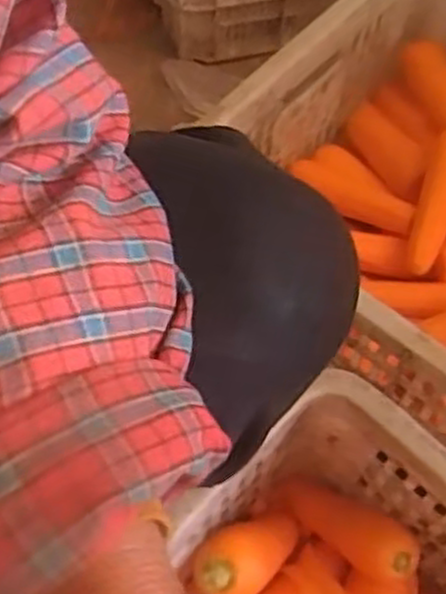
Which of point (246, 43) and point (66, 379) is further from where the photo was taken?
point (246, 43)

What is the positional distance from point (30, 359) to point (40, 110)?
0.252 ft

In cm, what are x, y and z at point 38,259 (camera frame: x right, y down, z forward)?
(-5.2, -1.1, 22.4)

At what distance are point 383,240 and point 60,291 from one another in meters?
0.492

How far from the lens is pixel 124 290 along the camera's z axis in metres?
0.235

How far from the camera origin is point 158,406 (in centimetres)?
21.7

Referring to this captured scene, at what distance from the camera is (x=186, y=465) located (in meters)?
0.213

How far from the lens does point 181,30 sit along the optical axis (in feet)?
2.794

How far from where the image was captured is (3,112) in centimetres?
22.9

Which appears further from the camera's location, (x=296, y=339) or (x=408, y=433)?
(x=408, y=433)

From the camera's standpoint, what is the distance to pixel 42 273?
0.222 m

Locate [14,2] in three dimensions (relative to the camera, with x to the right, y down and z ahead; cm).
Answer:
(-6.4, -9.1, 24.5)

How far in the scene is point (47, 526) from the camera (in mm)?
189

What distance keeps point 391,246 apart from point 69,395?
506mm

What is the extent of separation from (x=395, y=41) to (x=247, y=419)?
509mm

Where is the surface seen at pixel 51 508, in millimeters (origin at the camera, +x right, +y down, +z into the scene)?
(-41, 50, 190)

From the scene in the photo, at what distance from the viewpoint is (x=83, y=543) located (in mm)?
190

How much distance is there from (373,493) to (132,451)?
387mm

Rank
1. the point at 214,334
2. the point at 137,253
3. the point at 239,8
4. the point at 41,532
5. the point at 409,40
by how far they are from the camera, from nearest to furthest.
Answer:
the point at 41,532 < the point at 137,253 < the point at 214,334 < the point at 409,40 < the point at 239,8

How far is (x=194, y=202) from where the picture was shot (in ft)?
0.970

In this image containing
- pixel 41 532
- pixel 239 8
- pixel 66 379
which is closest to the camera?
pixel 41 532

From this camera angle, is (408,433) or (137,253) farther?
(408,433)

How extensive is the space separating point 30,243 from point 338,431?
338mm
